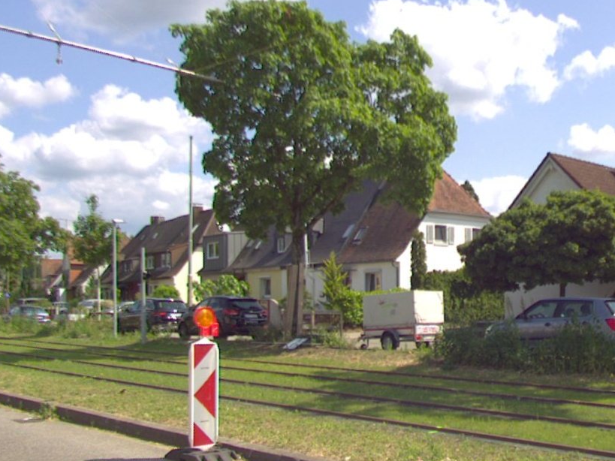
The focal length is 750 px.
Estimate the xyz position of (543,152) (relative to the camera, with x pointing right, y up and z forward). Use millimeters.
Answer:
(10255, 3372, 31734)

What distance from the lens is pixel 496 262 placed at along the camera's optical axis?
1044 inches

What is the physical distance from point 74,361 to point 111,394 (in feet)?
30.4

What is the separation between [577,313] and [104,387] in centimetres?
961

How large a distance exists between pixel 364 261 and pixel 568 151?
45.4 feet

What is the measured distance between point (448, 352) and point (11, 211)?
4330 cm

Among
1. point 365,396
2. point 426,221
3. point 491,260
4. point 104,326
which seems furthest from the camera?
point 426,221

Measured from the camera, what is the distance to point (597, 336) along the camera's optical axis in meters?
13.5

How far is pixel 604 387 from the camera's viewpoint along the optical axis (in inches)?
433

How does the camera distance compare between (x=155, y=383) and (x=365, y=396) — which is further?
(x=155, y=383)

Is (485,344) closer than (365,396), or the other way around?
(365,396)

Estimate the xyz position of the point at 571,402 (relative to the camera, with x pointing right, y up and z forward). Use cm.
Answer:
(360, -228, 971)

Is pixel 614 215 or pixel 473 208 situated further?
pixel 473 208

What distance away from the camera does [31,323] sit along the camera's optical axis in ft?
132

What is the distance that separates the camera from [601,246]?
24.7 m

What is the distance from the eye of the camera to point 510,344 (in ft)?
50.3

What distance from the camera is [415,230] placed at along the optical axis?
37867 millimetres

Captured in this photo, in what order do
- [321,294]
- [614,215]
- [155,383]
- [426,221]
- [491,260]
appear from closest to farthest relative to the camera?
[155,383], [614,215], [491,260], [426,221], [321,294]

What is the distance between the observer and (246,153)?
2461 centimetres

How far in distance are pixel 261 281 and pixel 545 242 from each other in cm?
2907

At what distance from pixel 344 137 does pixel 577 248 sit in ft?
28.8

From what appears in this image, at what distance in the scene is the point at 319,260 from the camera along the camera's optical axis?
148ft

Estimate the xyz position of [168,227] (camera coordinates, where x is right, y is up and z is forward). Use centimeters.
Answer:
(-1297, 20, 7558)
